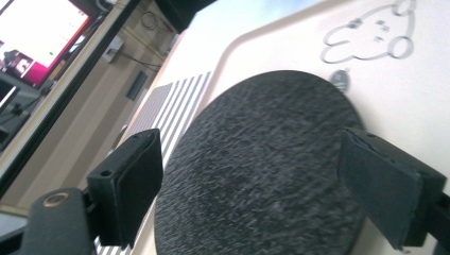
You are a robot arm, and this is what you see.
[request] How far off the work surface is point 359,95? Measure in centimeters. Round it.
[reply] 0 cm
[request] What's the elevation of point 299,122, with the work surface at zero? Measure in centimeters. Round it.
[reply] 2 cm
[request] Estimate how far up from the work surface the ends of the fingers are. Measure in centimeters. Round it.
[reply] 9 cm
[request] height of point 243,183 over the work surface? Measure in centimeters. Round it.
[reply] 2 cm
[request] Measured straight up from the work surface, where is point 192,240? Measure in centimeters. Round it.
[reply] 2 cm
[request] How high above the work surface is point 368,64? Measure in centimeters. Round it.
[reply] 0 cm
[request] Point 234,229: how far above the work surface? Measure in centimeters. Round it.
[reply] 2 cm
